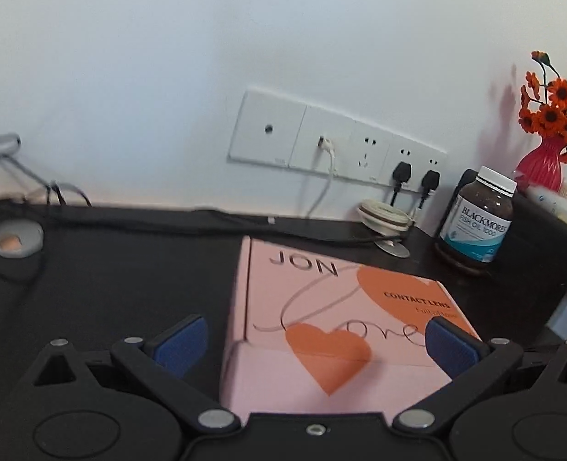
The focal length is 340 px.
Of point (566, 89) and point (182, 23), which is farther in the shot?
point (566, 89)

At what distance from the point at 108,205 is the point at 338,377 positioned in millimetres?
326

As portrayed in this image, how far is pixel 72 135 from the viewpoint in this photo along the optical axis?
323 millimetres

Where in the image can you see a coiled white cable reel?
[384, 216]

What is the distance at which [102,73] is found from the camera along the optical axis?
309 millimetres

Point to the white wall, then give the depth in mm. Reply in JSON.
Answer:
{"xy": [178, 54], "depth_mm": 338}

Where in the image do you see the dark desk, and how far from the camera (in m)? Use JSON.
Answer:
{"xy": [100, 278], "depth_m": 0.252}

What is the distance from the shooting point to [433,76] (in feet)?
1.659

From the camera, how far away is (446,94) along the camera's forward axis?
0.535m

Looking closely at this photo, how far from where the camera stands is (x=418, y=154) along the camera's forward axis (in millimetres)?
563

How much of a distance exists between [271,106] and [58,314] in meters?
0.337

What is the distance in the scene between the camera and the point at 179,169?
15.89 inches

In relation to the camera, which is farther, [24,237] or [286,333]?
[24,237]

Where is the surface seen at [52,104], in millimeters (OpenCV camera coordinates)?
(-257, -138, 295)

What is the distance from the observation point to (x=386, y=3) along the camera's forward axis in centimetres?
40.7

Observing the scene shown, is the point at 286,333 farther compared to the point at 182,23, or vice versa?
the point at 182,23

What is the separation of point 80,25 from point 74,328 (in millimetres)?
303

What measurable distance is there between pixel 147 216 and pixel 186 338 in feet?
0.924

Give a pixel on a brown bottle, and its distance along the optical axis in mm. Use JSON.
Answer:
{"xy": [478, 223], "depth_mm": 451}

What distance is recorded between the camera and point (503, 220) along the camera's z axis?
1.448ft

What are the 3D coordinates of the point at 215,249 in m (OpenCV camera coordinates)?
(-0.072, 0.019, 0.353)
